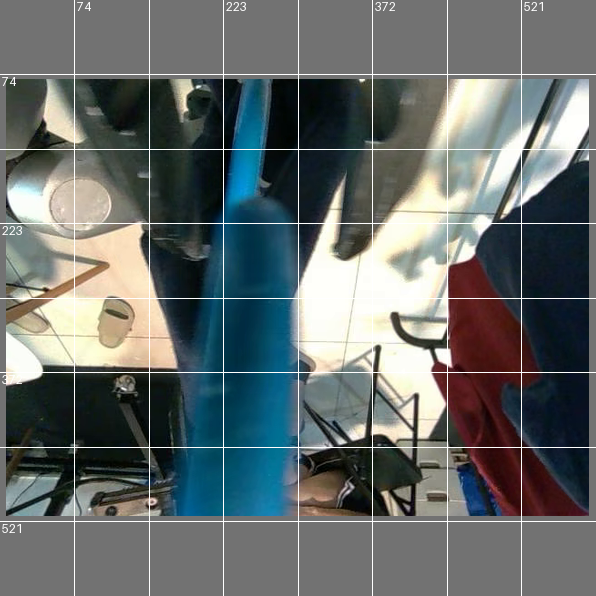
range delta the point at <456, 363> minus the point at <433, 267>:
-43.1 cm
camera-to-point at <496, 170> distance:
96.6 cm
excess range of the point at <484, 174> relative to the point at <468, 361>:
23.4 cm
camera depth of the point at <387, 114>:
6.4 cm
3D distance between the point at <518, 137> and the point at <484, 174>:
10.7 cm
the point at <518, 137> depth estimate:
90.7 cm
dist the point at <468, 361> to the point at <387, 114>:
77.3 cm
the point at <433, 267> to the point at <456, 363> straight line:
50.2 cm
